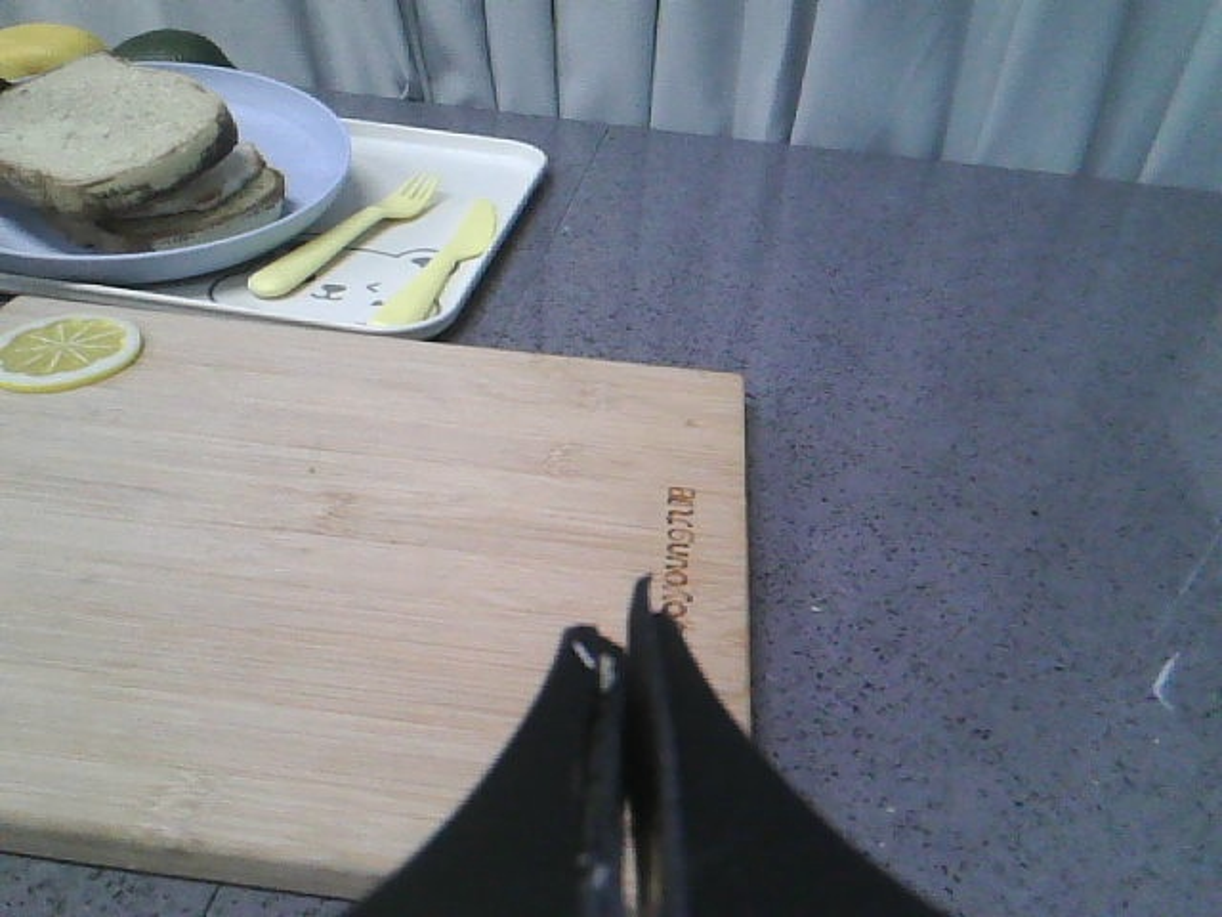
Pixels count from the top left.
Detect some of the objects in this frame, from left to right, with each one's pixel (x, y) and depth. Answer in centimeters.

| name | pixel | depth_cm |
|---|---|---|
| yellow lemon | [25, 48] | 59.4 |
| lemon slice | [62, 352] | 38.3 |
| bread slice | [92, 136] | 45.6 |
| green avocado | [159, 44] | 59.7 |
| bread slice | [216, 184] | 48.1 |
| bread slice | [260, 201] | 49.0 |
| wooden cutting board | [275, 600] | 28.8 |
| light blue plate | [294, 132] | 59.4 |
| yellow plastic fork | [415, 195] | 56.4 |
| yellow plastic knife | [476, 232] | 53.0 |
| white tray | [505, 170] | 61.8 |

